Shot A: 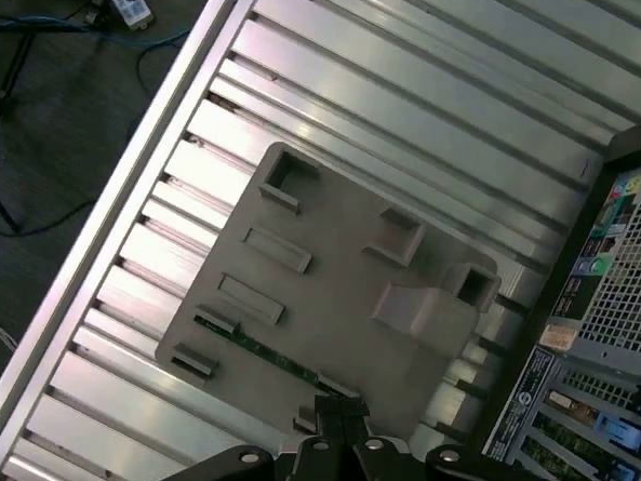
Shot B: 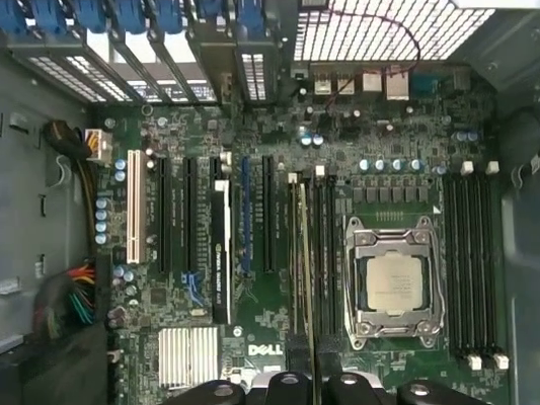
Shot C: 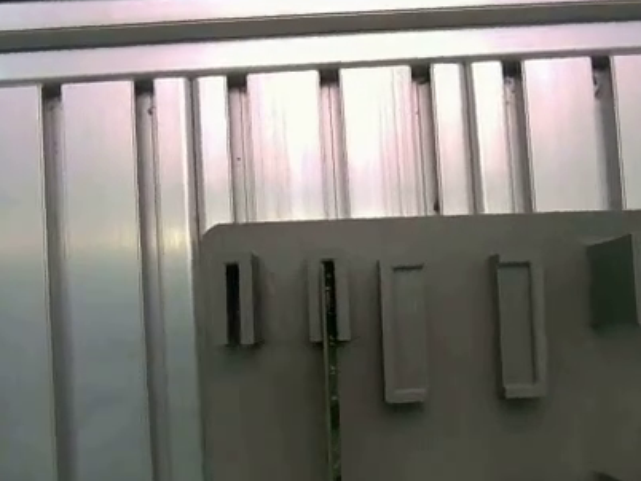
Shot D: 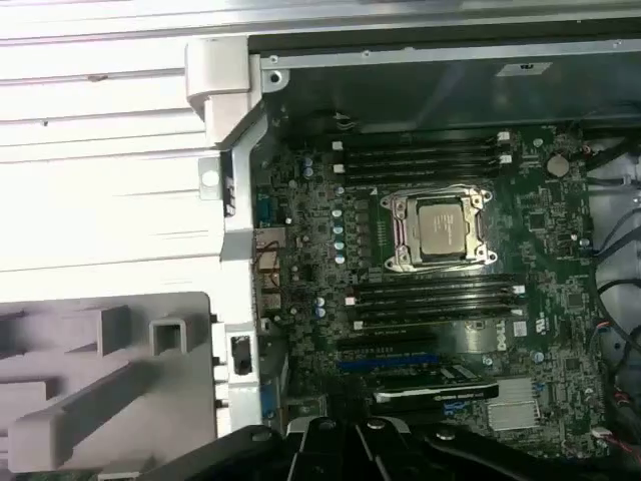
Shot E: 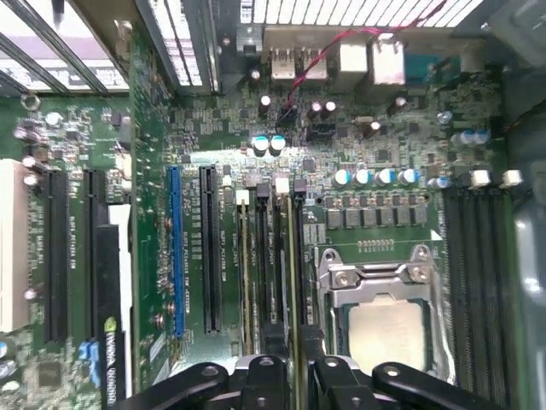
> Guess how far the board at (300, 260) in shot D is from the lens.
About 356 mm.
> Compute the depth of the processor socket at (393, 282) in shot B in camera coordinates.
Around 305 mm.
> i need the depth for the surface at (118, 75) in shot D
Looks like 378 mm.
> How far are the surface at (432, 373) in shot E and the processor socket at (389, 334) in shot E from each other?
I'd say 34 mm.
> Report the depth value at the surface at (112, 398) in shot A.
Depth: 344 mm.
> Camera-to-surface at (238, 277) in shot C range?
Looks like 244 mm.
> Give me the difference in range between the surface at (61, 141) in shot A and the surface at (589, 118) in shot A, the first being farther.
The surface at (61, 141) in shot A sits 795 mm further back.
